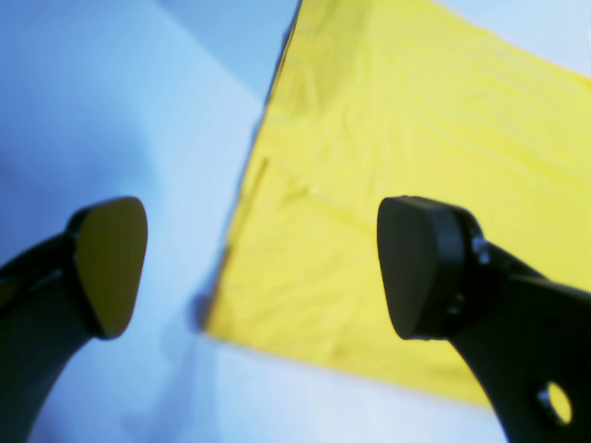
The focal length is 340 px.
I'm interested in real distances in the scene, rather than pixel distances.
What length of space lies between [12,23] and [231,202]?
8.46 inches

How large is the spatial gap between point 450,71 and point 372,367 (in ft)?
0.987

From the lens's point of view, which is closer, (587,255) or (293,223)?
(293,223)

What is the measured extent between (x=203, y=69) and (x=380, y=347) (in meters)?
0.255

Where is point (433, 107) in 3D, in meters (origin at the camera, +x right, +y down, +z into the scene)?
(0.133, -0.110, 0.338)

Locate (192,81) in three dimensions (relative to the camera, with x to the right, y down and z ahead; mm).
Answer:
(-83, -112, 262)

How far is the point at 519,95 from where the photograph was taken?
1.254 ft

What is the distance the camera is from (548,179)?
36.4 centimetres

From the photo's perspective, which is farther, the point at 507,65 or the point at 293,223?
the point at 507,65

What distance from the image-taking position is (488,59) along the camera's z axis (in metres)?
0.383

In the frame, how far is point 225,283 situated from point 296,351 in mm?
66

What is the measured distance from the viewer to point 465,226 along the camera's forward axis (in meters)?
0.073

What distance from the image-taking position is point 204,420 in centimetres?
19.7

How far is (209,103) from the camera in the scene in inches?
10.23

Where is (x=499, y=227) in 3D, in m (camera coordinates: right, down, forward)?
(0.189, 0.006, 0.327)

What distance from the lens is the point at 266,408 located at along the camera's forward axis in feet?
0.681

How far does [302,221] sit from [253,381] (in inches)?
4.55

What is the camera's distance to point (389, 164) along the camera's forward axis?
30.4 centimetres

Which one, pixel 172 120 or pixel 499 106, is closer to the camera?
pixel 172 120

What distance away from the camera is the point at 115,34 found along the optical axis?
256 mm

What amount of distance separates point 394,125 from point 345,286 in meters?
0.162
